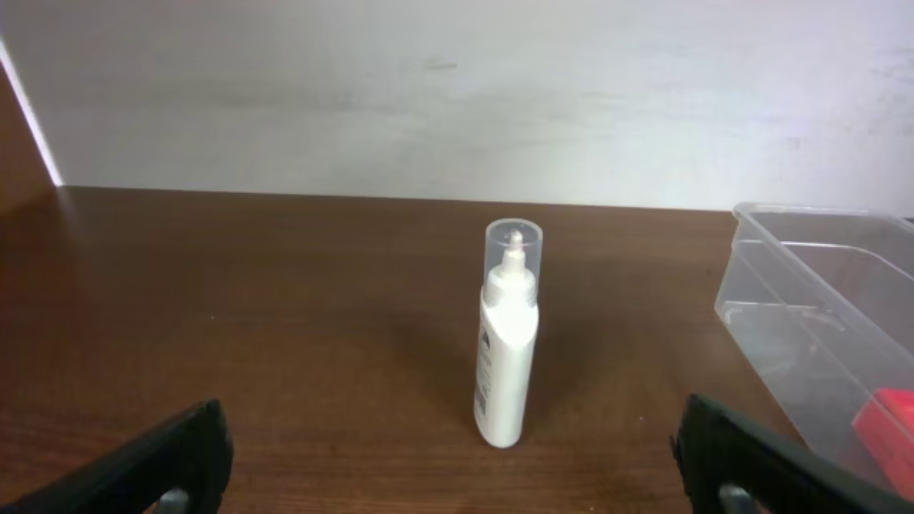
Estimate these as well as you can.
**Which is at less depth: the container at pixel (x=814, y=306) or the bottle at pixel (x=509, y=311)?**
the bottle

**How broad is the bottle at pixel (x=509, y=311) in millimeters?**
about 30 mm

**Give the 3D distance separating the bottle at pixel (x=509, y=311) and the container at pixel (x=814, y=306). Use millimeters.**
about 203 mm

